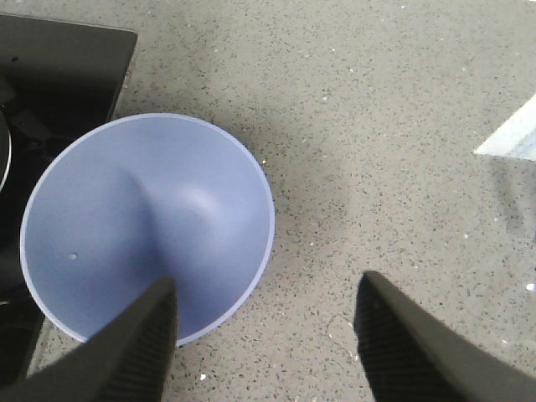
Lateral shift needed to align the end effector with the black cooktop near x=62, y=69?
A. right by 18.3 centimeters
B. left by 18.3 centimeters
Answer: B. left by 18.3 centimeters
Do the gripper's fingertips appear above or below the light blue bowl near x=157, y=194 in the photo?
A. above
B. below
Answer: B. below
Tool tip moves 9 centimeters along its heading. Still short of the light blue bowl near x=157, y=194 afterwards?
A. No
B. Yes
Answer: B. Yes
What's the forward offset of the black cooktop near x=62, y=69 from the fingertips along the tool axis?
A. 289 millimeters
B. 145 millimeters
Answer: A. 289 millimeters
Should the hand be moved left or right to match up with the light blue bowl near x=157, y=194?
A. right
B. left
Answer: B. left
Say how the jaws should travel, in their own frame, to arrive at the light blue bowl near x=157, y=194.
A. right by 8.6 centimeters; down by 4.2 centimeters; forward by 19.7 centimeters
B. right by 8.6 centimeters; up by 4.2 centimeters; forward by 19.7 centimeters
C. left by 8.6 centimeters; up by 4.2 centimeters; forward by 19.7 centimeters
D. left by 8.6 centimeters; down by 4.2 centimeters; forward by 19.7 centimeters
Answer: D. left by 8.6 centimeters; down by 4.2 centimeters; forward by 19.7 centimeters
